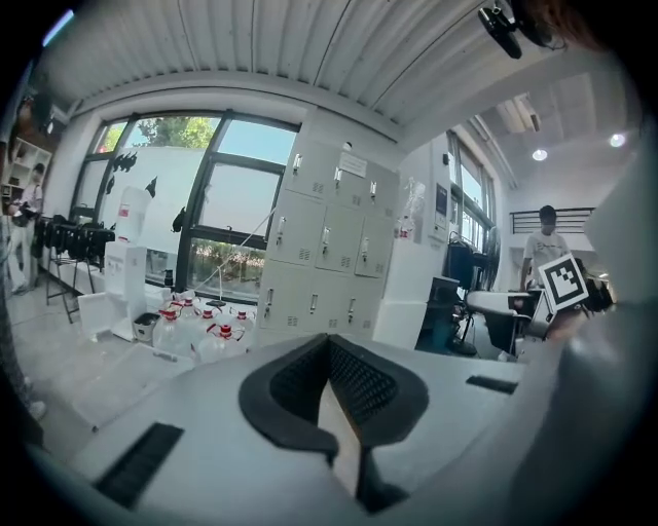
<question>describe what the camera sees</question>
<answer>A fisheye view past a dark gripper shows a room with grey lockers, large water bottles by a dispenser, big windows, and a person standing on the right near a black-and-white marker.</answer>
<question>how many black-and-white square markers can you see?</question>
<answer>Just one.</answer>
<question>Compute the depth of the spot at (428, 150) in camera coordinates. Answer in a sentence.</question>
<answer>Along the camera's viewing axis, the spot at (428, 150) is 190 centimetres out.</answer>
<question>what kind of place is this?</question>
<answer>It's a bright indoor workspace with white walls, big windows and a corrugated ceiling.</answer>
